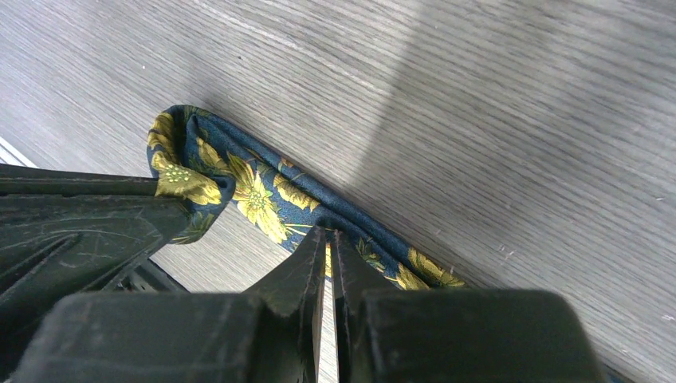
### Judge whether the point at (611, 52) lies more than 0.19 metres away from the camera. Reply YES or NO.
NO

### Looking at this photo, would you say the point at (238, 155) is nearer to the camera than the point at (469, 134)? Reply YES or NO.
NO

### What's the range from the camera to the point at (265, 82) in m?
~0.136 metres

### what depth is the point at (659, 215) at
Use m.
~0.088 metres

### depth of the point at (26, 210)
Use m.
~0.099 metres

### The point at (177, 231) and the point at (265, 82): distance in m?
~0.068 metres

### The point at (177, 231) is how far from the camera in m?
~0.133 metres

